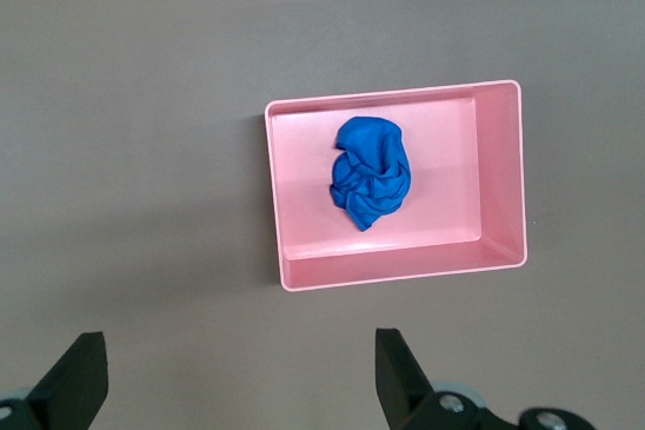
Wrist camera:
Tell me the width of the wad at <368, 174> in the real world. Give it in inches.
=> Approx. 4.3 inches
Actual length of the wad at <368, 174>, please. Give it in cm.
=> Approx. 15.8 centimeters
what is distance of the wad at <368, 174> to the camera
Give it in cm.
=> Approx. 62.6 centimeters
